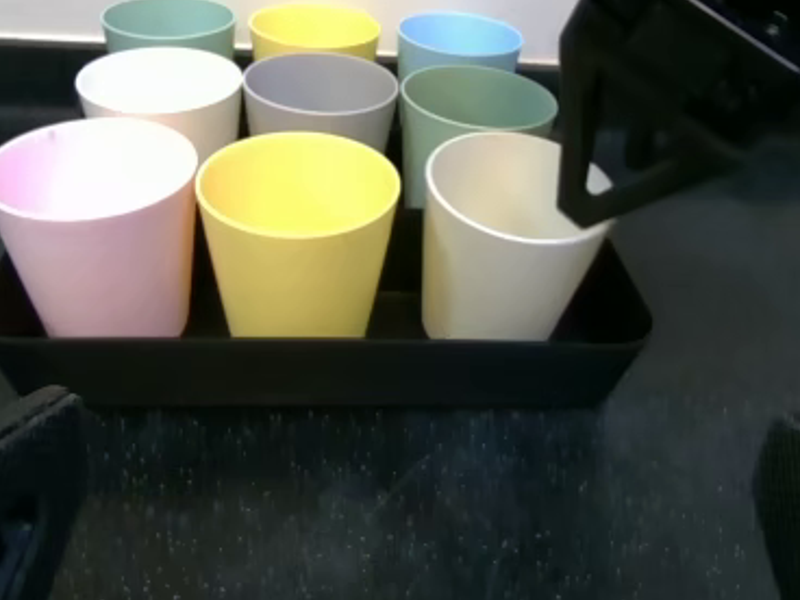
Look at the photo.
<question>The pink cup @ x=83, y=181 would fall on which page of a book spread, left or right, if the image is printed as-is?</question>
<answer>left</answer>
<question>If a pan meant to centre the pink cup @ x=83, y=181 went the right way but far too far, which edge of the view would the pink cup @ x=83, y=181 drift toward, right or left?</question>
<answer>right</answer>
